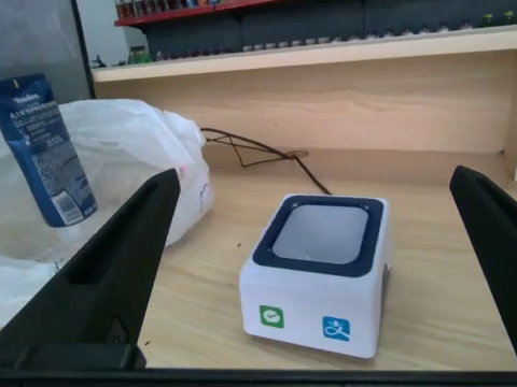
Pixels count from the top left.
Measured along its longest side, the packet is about 164mm.
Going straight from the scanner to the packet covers 335mm.
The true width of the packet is 65mm.
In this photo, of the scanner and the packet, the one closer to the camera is the scanner.
